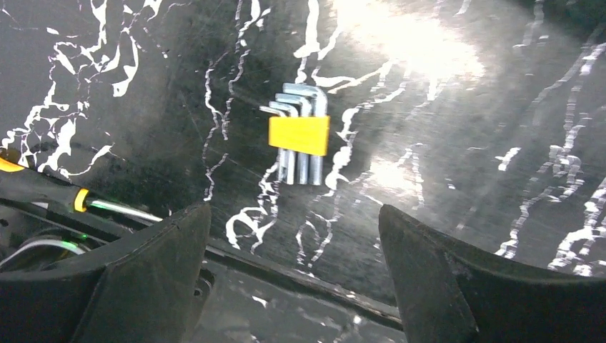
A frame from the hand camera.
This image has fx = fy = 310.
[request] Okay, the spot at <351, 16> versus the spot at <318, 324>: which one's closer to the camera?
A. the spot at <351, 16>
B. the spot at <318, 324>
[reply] A
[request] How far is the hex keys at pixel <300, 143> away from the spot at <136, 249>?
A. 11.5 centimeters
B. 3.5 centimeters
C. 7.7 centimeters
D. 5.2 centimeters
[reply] A
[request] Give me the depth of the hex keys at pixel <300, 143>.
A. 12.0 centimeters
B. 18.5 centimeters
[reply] B
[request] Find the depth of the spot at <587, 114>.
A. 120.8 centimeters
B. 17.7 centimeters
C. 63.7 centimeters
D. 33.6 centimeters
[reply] B
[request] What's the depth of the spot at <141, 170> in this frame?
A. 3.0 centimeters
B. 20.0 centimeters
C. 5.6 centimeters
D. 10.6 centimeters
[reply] B
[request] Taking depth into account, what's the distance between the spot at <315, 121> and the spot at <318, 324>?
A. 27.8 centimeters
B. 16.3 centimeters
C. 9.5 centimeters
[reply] B
